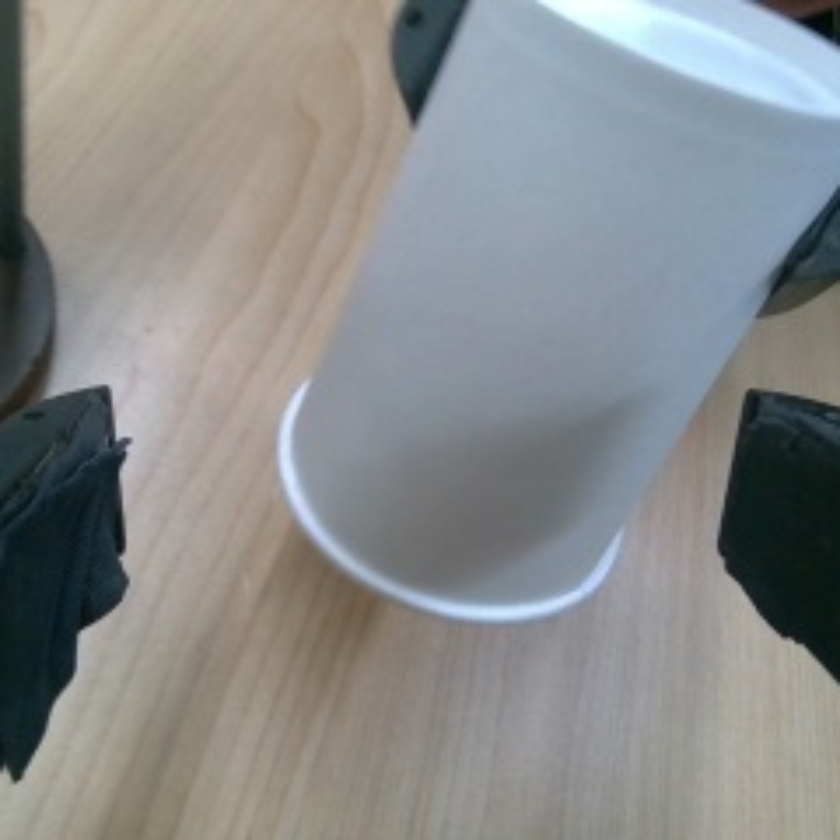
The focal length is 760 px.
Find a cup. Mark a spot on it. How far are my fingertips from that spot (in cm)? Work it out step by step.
Where the fingertips would meet: pixel (411, 470), depth ≈ 11.4 cm
Cup: pixel (642, 134), depth ≈ 8.9 cm
Ahead = object depth - fingertip depth = 8.9 - 11.4 = -2.5 cm
Right of the fingertips ≈ 2.5 cm
Down from the fingertips ≈ -4.1 cm
Total distance = sqrt(ahead^2 + right^2 + down^2) = sqrt((-2.5)^2 + 2.5^2 + (-4.1)^2) = 5.4 cm
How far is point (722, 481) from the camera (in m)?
0.249
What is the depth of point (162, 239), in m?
0.231
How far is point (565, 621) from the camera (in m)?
0.205
